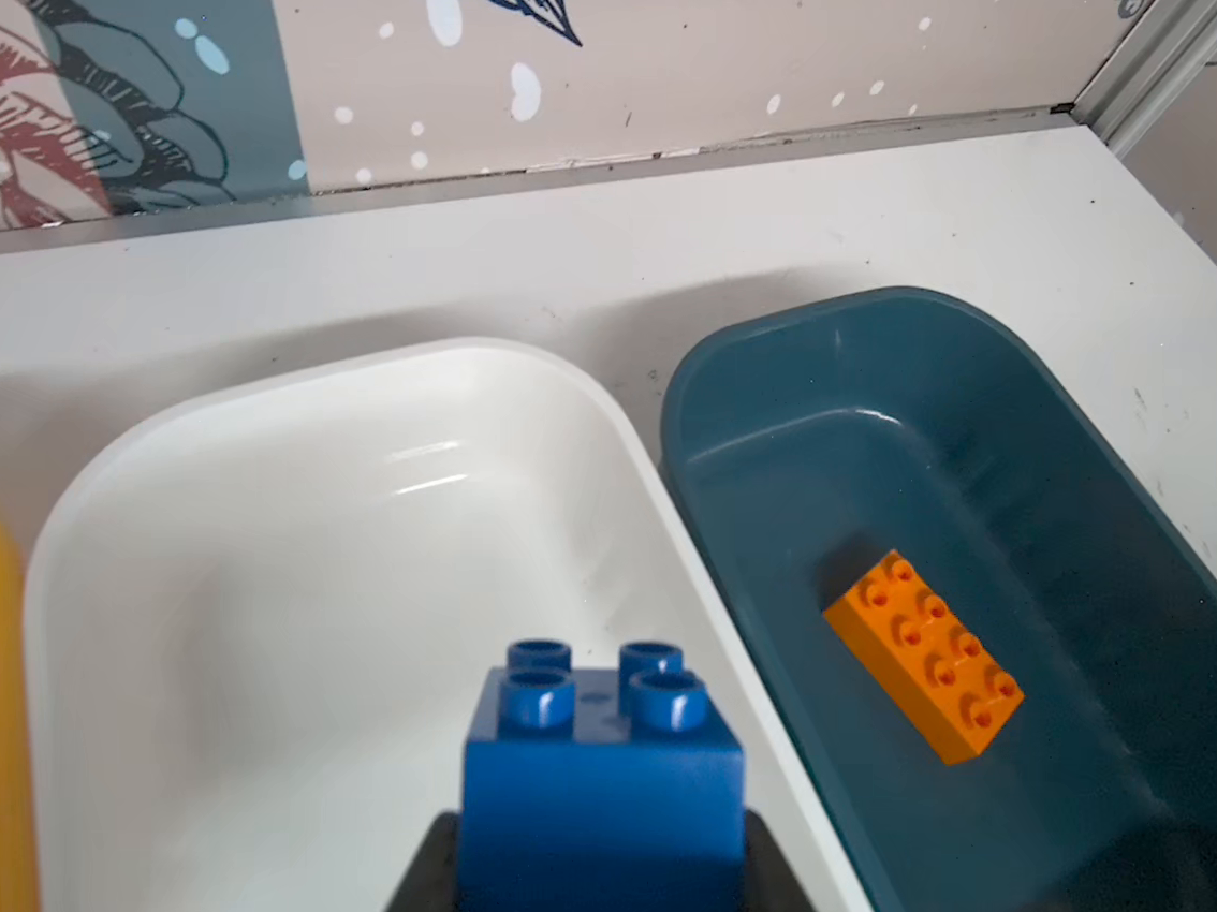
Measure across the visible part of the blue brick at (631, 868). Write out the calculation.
True size: about 3.0 cm
Edge pixels: (457, 866), (741, 870)
Size in pixels = sqrt((741 - 457)^2 + (870 - 866)^2) = 284 px
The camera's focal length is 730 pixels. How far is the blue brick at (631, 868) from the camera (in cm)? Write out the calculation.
Distance = focal length * true size / size in pixels = 730 * 3.0 / 284 = 7.7 cm
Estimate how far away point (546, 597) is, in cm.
26.1
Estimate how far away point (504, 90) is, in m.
0.37
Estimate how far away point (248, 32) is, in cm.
30.7
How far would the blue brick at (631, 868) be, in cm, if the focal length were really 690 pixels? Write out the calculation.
Distance = focal length * true size / size in pixels = 690 * 3.0 / 284 = 7.3 cm
